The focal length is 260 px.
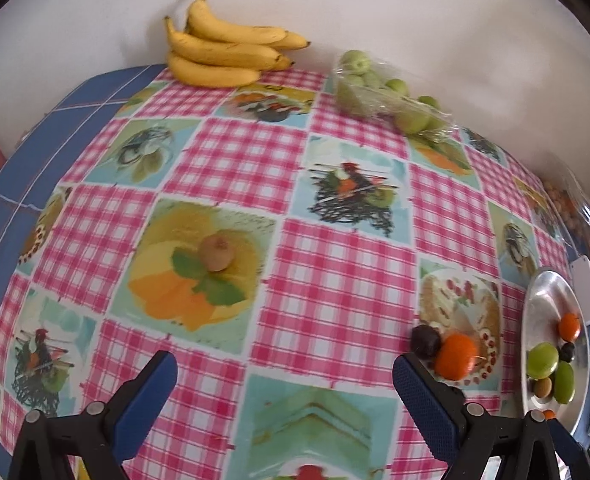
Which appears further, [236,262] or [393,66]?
[393,66]

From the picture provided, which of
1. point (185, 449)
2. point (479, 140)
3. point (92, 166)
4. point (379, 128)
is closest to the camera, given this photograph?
point (185, 449)

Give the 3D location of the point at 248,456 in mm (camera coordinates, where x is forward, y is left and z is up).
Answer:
(129, 31, -144)

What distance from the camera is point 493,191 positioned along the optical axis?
301 millimetres

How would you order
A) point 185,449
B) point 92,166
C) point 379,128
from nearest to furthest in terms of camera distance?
point 185,449 < point 92,166 < point 379,128

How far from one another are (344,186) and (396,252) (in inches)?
3.28

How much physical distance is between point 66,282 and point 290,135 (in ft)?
0.927

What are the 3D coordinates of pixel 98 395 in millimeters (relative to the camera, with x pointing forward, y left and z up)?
(130, 152, -113)

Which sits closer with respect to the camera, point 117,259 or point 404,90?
point 117,259

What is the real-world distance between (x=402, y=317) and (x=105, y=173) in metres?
0.341

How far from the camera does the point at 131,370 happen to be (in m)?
0.147

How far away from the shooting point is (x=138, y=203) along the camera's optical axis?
0.220m

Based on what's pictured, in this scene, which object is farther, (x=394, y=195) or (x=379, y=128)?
(x=379, y=128)

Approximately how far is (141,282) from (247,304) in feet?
0.300

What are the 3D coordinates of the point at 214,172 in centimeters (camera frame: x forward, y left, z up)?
(24.8, 8.0, 7.0)

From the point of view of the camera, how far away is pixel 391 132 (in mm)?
320

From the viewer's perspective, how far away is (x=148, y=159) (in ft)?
0.822

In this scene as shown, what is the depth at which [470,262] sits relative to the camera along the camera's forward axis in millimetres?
233

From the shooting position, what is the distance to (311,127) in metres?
0.297

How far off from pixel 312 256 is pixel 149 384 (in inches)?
6.27

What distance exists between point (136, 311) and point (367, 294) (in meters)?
0.186

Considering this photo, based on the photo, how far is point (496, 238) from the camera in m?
0.258

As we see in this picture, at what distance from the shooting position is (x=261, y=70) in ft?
1.090
